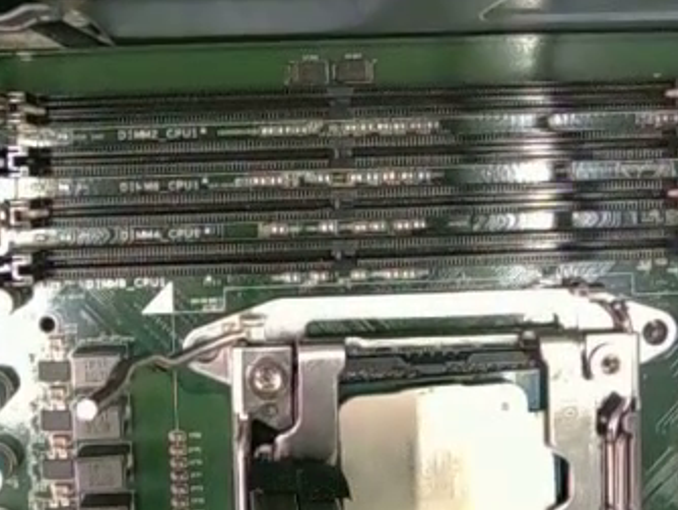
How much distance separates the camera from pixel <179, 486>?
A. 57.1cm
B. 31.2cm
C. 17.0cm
C

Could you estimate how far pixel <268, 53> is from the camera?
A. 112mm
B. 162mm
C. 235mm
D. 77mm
B

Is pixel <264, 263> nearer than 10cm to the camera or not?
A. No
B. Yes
A

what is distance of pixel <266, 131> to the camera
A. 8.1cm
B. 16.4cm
B

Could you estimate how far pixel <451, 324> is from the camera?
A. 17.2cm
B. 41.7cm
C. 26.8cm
A

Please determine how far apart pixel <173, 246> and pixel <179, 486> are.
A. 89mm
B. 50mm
B

